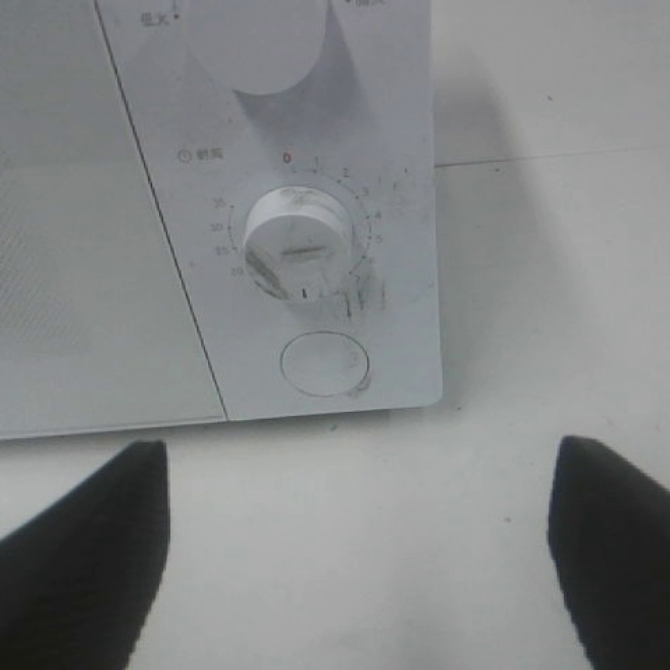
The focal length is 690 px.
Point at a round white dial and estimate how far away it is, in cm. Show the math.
Pixel: (299, 231)
Edge pixels: (298, 187), (298, 300)
Apparent span = 300 − 187 = 113 px
Real span ≈ 3.8 cm
Depth = focal length × real span ÷ apparent span = 690 × 3.8 ÷ 113 = 23.2 cm
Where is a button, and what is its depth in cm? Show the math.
Pixel: (324, 363)
Edge pixels: (281, 365), (369, 365)
Apparent span = 369 − 281 = 88 px
Real span ≈ 3.5 cm
Depth = focal length × real span ÷ apparent span = 690 × 3.5 ÷ 88 = 27.4 cm
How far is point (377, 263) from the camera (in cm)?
25.0
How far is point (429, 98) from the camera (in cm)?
21.3
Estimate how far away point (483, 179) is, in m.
0.485
